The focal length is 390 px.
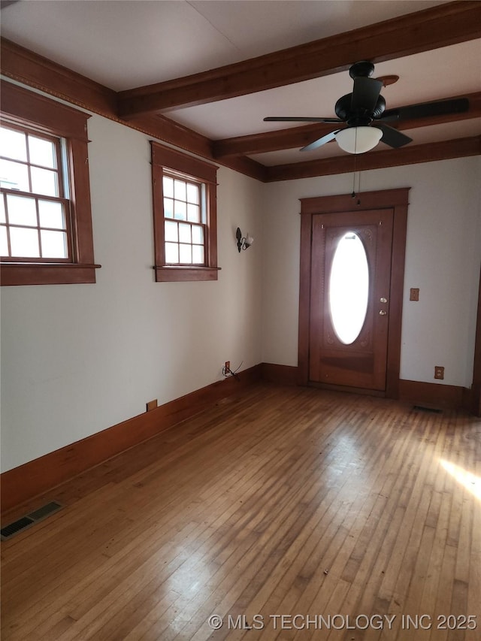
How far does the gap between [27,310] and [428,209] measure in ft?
13.1

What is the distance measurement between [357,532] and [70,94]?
3316 mm

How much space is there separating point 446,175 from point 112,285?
3.57m

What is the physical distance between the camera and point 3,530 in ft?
7.30

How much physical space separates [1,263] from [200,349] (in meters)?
2.18

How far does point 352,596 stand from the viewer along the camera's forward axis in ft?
5.82

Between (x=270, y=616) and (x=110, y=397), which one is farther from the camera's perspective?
(x=110, y=397)

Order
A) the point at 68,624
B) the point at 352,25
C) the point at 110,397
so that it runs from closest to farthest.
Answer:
the point at 68,624, the point at 352,25, the point at 110,397

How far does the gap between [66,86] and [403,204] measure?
3.45m

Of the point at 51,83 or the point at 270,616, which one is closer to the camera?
the point at 270,616

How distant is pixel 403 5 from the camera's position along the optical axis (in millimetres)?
1970

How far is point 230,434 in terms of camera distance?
3.55 m

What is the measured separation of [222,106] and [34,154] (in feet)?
4.95

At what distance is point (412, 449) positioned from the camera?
10.6 feet

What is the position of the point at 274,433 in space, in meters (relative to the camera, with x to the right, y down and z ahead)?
(0.32, 1.04, 3.59)

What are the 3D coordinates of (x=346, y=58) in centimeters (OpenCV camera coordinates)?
(60, -150, 222)

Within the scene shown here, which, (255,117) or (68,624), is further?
(255,117)

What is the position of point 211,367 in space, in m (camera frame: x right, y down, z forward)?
(-0.32, 0.53, 4.33)

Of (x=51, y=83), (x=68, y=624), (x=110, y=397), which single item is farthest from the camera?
(x=110, y=397)

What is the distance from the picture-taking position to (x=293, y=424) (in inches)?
149

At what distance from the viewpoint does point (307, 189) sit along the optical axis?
15.9ft

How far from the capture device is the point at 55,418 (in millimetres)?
2672

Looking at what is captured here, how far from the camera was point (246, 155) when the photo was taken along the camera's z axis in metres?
4.41
